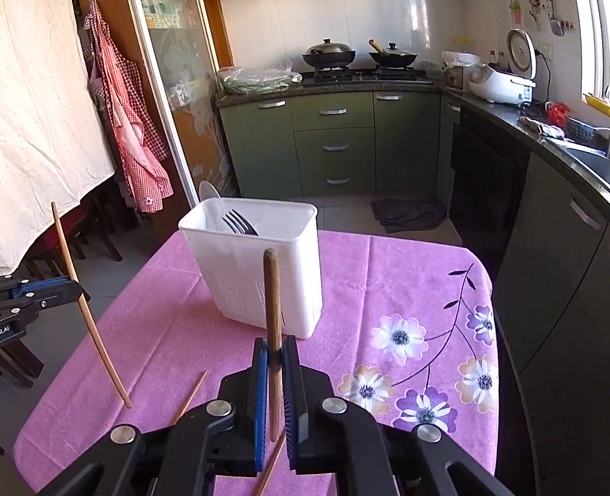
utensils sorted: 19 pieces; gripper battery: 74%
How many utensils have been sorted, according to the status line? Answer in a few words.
19 pieces
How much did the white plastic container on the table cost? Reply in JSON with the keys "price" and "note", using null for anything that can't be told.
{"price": null, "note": "The photo does not show what the container cost."}
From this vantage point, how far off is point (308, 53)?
It's about 156.9 cm away.
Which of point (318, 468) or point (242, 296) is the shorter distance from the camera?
Point (318, 468) is closest.
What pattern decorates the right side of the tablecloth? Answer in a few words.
Large flowers on dark stems
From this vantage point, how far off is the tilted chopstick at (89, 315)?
Maybe 20.6 cm.
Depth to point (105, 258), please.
Estimated at 186.2 cm.
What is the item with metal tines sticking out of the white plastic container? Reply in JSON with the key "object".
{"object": "fork"}
